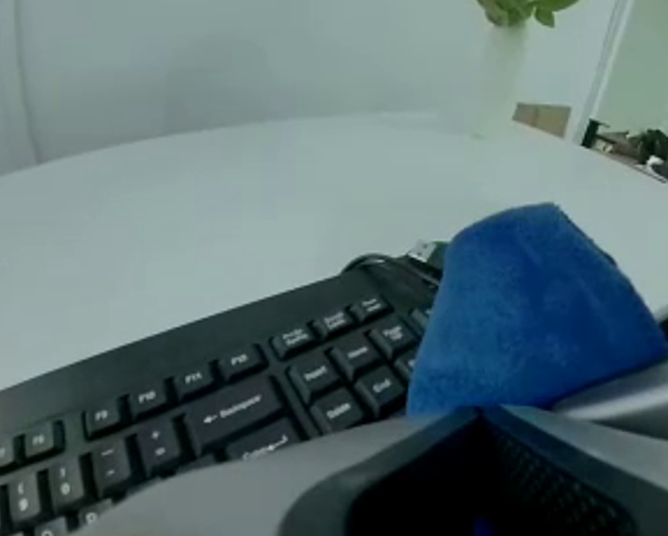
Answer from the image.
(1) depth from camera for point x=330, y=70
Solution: 0.634 metres.
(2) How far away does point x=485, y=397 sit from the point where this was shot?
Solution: 0.085 metres.
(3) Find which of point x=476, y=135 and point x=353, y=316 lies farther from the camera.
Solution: Point x=476, y=135.
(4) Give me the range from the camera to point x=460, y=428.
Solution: 0.091 metres.
